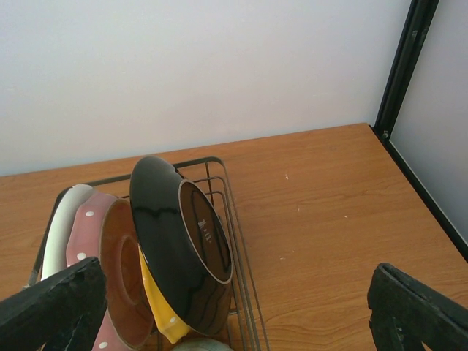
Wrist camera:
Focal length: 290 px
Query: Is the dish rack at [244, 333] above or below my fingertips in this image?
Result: below
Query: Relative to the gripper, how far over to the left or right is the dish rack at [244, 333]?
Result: right: 1.0 cm
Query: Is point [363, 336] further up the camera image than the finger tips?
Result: no
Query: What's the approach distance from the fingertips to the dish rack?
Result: approx. 16.1 cm
